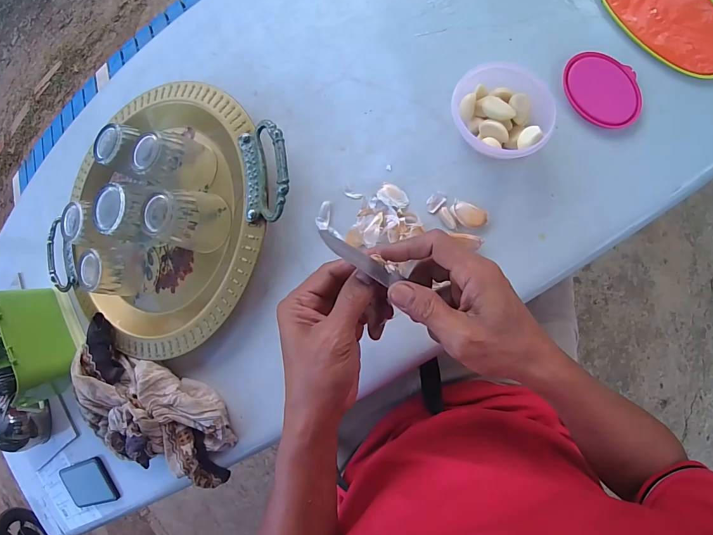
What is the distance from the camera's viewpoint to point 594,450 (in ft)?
0.875

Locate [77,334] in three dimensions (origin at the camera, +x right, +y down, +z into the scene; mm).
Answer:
(-416, 84, 459)

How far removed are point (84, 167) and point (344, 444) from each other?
531mm

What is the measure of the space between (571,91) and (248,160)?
0.348 metres

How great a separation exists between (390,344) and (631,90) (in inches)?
15.87

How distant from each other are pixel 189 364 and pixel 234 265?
145 mm

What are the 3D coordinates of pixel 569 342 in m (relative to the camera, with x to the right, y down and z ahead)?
(0.298, 0.102, 0.483)

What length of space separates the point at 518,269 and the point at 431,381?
0.173m

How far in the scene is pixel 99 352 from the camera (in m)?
0.406

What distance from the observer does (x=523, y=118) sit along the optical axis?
34.3cm

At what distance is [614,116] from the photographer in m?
0.332

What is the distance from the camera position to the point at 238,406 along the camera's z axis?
41.9cm

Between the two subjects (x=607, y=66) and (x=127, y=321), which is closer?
(x=607, y=66)

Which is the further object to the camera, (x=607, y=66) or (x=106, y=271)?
(x=106, y=271)

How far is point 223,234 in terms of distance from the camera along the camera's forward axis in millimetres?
417

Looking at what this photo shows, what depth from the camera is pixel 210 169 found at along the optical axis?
1.382ft

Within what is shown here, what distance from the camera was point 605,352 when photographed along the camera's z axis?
0.921 metres

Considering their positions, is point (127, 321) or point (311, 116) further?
point (127, 321)

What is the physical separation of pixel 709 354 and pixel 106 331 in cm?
149.1

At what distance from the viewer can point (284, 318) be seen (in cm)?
29.2

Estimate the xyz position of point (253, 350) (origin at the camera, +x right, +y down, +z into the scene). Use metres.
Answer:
(-0.116, 0.090, 0.415)
